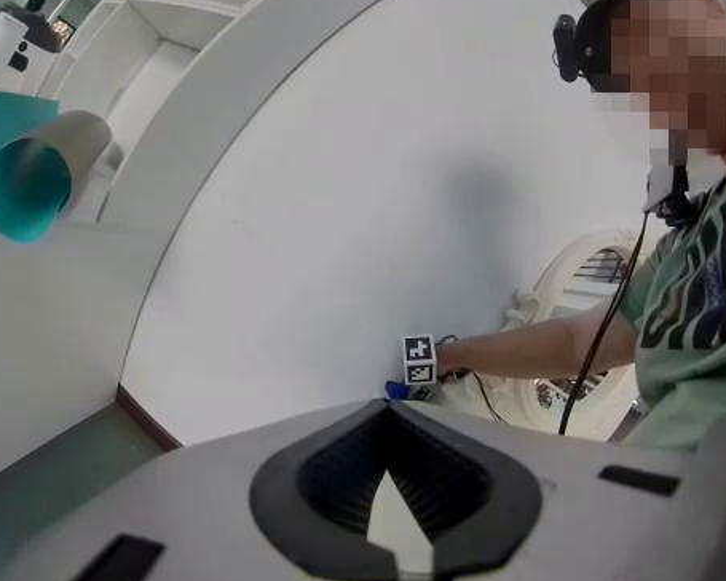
Depth ordering question: point column 216, row 106 in front of point column 173, row 222 relative to the camera? yes
what is distance of point column 311, row 374 to the camera
Report lengths in cm. roughly 62.3 cm
Depth to point column 259, row 312, please. Report lengths in cm. roughly 61.0 cm
Depth to point column 201, row 152, please. Report lengths in cm. roughly 50.3 cm
Give me the range from the camera to point column 583, row 141. Report lengths in cm. roughly 49.4 cm
How far off is point column 583, row 141 from point column 216, row 106 (cm)? roughly 103.5 cm
Camera-to-point column 363, row 230 range (cm)? roughly 57.4 cm
